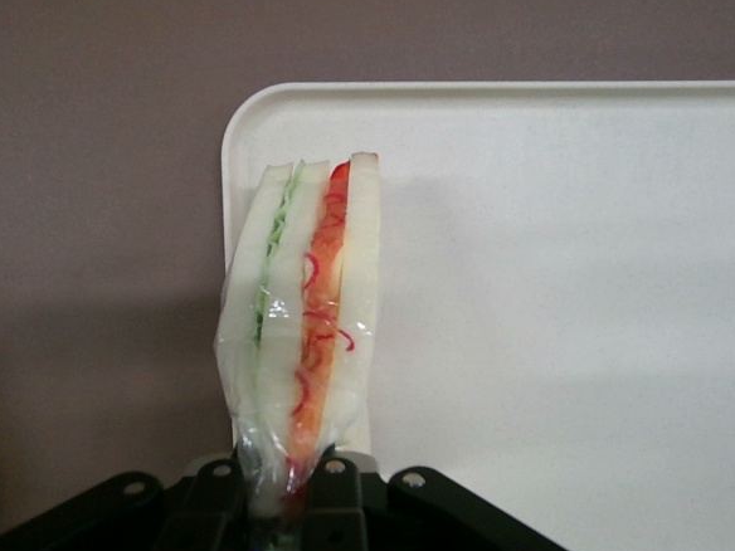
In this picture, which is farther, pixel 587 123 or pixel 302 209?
pixel 587 123

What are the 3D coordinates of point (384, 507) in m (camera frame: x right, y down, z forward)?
(0.003, 0.048, 0.101)

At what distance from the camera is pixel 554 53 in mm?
244

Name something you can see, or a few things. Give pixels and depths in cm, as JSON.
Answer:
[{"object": "sandwich", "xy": [306, 305], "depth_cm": 13.7}, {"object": "tray", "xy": [555, 317], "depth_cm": 25.3}]

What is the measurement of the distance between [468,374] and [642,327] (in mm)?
94

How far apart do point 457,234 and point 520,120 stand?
2.57 inches

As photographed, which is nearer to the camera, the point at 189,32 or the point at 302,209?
the point at 302,209

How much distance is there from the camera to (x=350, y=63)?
241 millimetres

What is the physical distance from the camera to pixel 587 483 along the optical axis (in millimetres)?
260

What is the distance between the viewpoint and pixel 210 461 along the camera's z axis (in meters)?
0.111

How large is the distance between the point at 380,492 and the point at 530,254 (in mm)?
174

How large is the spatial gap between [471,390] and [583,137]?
0.140m

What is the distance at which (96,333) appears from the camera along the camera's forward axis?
0.248 m

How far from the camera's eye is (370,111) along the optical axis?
0.242 m

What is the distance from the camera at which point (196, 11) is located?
0.237 metres

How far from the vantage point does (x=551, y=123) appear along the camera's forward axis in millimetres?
245

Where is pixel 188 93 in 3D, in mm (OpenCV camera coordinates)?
(-89, -91, 240)
